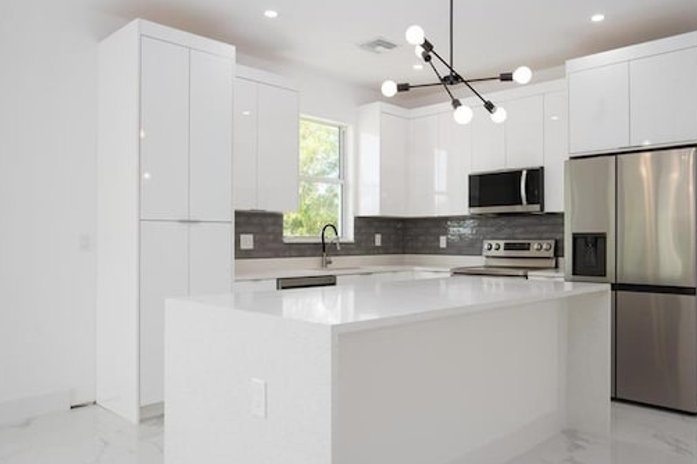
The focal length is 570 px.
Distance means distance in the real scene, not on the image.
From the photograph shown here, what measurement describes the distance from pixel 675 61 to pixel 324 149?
2940mm

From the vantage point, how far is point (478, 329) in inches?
106

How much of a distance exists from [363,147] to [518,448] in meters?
3.32

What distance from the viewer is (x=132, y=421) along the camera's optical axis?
344 centimetres

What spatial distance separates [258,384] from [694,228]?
3.05m

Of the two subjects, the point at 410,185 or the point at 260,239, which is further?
the point at 410,185

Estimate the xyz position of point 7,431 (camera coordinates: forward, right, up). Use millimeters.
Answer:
(3295, -1920, -1125)

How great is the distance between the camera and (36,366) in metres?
3.58

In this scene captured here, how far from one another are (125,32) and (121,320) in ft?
5.82

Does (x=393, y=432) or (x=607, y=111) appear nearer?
(x=393, y=432)

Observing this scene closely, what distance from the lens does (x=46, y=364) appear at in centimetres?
362

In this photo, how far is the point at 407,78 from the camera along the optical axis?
5332 millimetres

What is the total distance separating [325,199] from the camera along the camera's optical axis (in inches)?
213

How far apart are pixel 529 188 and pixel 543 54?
1.08 m

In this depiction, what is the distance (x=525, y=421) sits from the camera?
9.76 ft

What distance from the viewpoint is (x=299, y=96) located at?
4.65m

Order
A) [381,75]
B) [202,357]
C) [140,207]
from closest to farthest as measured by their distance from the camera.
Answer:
1. [202,357]
2. [140,207]
3. [381,75]

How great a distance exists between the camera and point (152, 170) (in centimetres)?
353

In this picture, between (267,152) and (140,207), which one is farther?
(267,152)

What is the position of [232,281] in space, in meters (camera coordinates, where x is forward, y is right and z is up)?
(3.92, -0.79, -0.34)

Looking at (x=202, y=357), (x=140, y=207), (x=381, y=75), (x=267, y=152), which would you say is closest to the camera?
(x=202, y=357)

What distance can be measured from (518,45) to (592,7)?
0.78m

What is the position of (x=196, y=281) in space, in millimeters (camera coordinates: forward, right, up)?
(3745, -982, -320)
